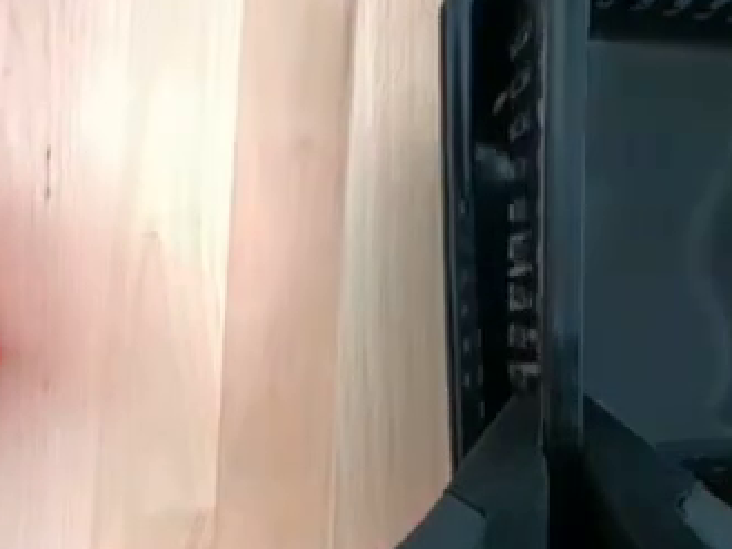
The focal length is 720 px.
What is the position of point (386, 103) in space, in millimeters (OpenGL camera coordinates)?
(11, 83, -360)

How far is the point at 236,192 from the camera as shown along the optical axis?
13.55 inches

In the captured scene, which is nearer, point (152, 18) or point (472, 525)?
point (472, 525)

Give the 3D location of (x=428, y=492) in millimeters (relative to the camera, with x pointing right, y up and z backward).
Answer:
(29, -102, -331)

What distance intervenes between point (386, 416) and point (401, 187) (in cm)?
11.0

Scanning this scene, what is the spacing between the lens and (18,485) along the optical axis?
0.31 metres

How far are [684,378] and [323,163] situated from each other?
0.624 feet

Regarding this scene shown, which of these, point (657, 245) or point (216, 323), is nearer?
point (657, 245)

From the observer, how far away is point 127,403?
324mm

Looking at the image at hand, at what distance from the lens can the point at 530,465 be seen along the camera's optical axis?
0.08 metres

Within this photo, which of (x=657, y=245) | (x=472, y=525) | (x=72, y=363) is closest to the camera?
(x=472, y=525)

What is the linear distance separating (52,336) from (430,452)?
0.17 metres

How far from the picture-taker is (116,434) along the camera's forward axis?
32.1 cm

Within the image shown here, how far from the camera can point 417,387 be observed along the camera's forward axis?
0.34 metres

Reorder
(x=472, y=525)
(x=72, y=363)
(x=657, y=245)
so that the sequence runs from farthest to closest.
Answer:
(x=72, y=363)
(x=657, y=245)
(x=472, y=525)

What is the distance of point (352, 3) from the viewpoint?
0.37m

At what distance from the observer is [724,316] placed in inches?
10.98

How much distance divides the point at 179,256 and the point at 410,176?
112 millimetres

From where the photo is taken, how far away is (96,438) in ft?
1.05

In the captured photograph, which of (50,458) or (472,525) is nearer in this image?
(472,525)

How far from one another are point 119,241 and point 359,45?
14.5cm

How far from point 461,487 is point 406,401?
0.874ft

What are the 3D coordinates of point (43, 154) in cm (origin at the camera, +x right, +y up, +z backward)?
(-13.6, 5.1, -33.7)
